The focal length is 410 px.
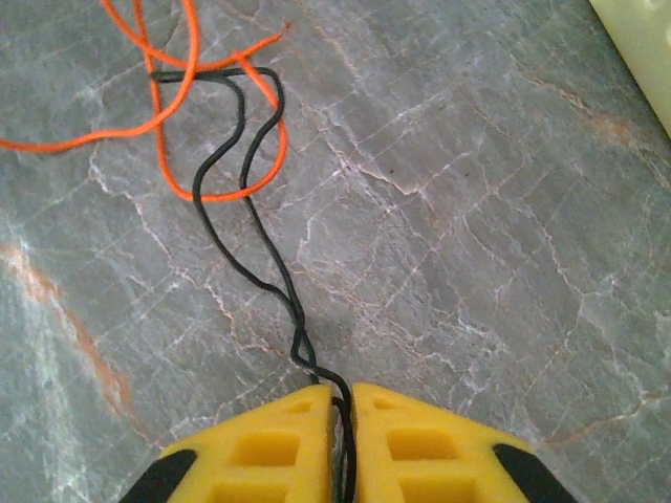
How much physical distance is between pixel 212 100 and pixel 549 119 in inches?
4.23

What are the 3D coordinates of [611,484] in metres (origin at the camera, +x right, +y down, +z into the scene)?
(0.071, 0.062, 0.106)

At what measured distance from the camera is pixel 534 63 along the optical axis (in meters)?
0.138

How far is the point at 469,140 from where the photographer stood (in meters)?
0.128

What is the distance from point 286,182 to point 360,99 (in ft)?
0.120

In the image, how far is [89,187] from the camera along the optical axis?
4.38 inches

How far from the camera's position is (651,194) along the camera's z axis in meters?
0.130

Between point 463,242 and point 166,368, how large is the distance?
0.286ft

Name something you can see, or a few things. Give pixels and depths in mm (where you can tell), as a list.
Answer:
- table (472, 210): 122 mm
- black cable (261, 230)
- orange cable (160, 136)

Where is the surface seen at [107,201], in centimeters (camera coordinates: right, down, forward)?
(-6.3, -1.3, 11.1)

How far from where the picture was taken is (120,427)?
0.097 meters

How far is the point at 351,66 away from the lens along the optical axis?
5.12 inches

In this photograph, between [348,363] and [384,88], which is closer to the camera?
[348,363]

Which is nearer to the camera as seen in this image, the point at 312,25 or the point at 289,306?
the point at 289,306

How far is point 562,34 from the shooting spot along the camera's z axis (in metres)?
0.143

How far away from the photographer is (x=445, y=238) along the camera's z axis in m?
0.119

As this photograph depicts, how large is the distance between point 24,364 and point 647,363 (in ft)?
0.542
